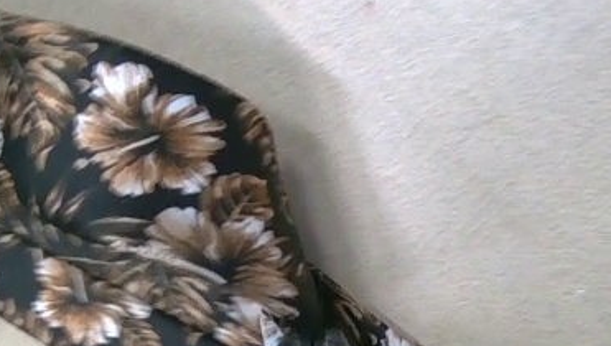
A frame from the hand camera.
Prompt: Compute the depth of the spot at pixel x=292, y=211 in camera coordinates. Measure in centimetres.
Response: 15.5 cm

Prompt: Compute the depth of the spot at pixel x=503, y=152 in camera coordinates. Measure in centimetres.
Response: 13.7 cm

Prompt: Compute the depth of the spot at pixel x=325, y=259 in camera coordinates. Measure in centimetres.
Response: 15.2 cm

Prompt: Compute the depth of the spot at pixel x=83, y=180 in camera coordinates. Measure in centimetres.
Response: 14.5 cm

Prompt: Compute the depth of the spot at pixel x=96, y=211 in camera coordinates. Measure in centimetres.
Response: 14.5 cm

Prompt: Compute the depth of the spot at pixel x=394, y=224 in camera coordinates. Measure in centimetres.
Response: 14.6 cm

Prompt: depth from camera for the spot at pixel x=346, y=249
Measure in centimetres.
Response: 15.0 cm

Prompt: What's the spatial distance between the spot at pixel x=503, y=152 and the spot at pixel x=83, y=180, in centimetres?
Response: 8.2 cm

